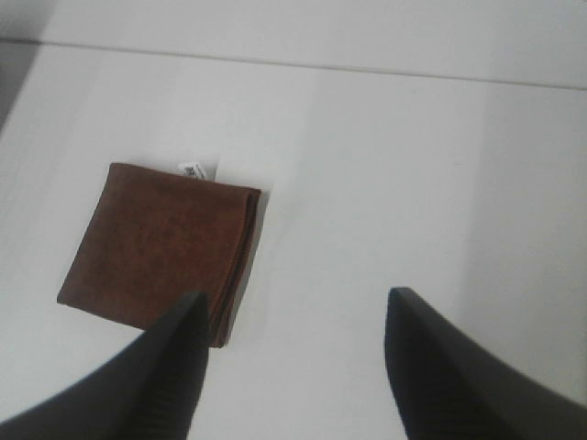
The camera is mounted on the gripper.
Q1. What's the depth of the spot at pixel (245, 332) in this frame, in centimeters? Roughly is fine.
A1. about 39 cm

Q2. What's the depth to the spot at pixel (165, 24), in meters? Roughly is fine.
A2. about 0.53 m

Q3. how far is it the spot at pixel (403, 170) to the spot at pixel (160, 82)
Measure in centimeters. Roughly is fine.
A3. about 28 cm

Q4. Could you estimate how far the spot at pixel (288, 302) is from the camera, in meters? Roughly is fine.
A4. about 0.39 m

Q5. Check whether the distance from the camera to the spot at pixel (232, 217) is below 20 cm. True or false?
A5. false

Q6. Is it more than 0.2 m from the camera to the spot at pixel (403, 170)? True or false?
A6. true

